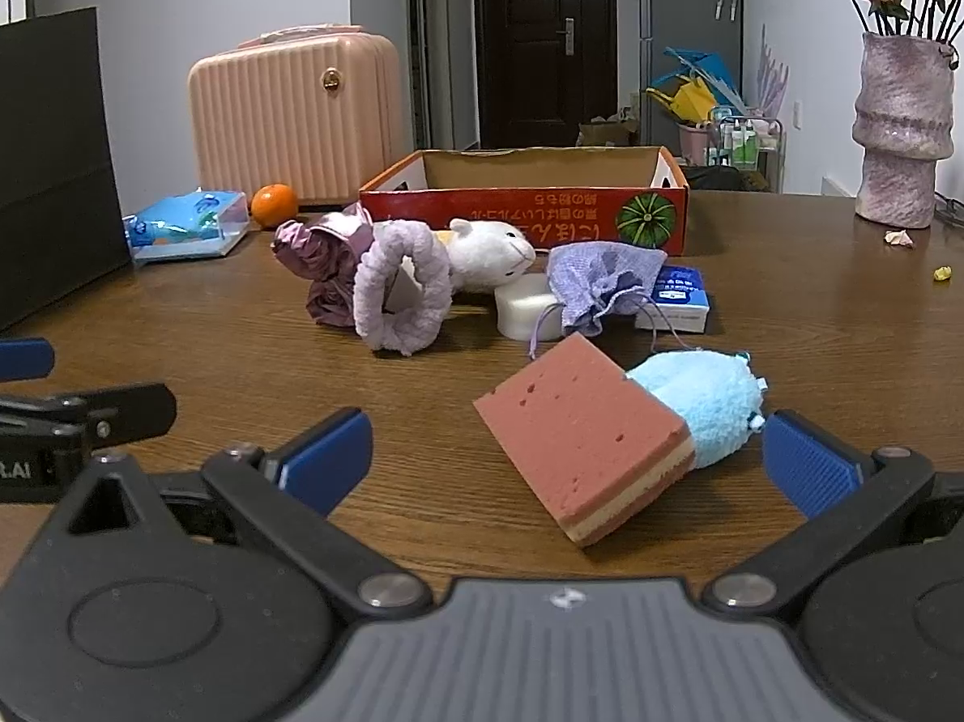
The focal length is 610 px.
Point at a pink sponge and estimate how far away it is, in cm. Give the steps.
Pixel: (598, 449)
Opposite edges: (525, 479), (645, 391)
Apparent size = √((645 - 525)² + (479 - 391)²) = 149 px
True size ≈ 6.7 cm
Distance from the camera = focal length × true size / apparent size = 610 × 6.7 / 149 = 27.4 cm
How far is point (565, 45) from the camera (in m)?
4.69
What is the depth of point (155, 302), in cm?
49.6
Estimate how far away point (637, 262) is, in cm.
44.1
